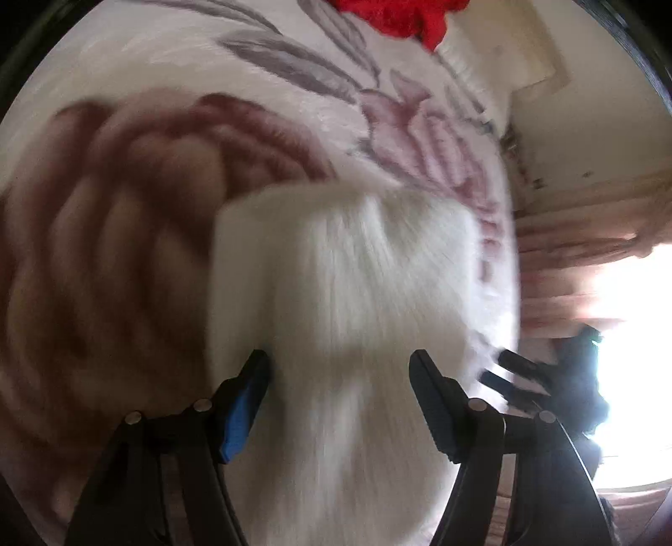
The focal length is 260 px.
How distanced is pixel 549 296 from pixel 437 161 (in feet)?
4.102

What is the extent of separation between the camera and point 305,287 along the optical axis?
0.376 feet

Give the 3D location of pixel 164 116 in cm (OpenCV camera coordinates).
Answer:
(-11.5, -11.0, 11.2)

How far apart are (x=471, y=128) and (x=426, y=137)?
1.133 feet

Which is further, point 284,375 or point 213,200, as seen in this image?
point 213,200

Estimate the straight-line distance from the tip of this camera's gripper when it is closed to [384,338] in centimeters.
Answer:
2.5

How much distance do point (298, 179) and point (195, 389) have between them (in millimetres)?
160

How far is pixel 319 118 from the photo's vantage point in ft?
0.655

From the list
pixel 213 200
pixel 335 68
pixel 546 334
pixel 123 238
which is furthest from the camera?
pixel 546 334

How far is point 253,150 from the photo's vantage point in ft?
0.517

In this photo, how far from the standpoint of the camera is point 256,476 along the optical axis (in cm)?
9.5

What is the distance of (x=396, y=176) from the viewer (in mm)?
265

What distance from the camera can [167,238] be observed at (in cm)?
11.6

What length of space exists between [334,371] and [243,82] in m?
0.222

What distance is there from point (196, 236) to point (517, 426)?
0.576 feet

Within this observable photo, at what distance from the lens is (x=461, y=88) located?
56.5 cm

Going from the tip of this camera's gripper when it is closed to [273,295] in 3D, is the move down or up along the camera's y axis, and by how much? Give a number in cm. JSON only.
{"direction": "up", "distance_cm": 3.0}

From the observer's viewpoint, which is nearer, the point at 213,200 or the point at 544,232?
the point at 213,200

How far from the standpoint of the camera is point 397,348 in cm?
13.7

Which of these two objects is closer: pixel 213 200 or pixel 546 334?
pixel 213 200

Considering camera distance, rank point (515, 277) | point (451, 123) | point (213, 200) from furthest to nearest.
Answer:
point (515, 277) > point (451, 123) > point (213, 200)

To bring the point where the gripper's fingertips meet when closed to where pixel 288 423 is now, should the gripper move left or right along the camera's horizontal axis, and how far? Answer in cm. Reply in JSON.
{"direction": "left", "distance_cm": 2.3}

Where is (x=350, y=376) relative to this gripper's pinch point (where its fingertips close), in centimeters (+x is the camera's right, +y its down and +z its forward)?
(0.6, 0.9, -1.2)

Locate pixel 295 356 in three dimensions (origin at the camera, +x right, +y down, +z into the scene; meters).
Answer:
(-0.020, 0.032, 0.110)

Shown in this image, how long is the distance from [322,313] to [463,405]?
7.1cm

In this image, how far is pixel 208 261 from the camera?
133 mm

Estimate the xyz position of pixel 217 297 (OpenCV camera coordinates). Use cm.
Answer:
(-6.3, 0.7, 12.2)
